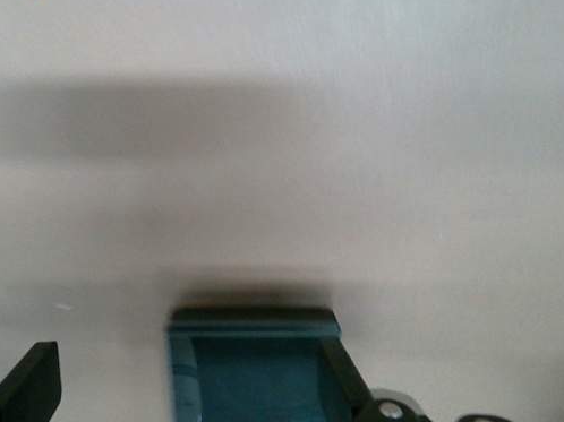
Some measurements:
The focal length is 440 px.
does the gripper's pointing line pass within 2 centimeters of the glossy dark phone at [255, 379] no
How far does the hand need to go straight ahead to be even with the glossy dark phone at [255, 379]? 1.8 centimeters
